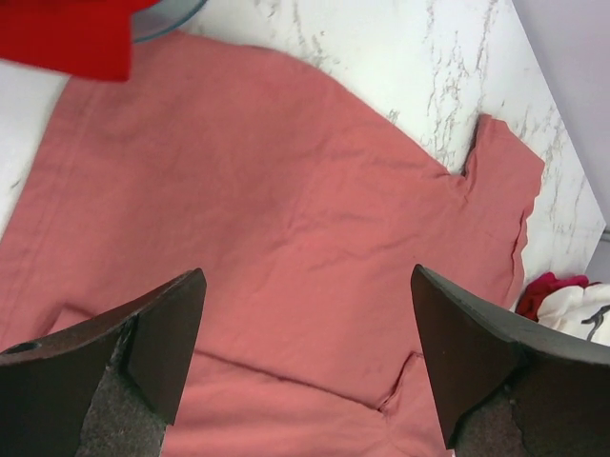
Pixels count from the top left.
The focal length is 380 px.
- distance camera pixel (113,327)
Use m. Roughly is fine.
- ~0.09 meters
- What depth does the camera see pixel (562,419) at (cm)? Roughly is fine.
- ~6 centimeters
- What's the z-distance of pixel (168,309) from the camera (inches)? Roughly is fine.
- ~4 inches
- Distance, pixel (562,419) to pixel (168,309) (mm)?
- ~97 millimeters
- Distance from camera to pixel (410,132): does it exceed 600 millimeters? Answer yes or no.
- no
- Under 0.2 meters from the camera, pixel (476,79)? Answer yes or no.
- no
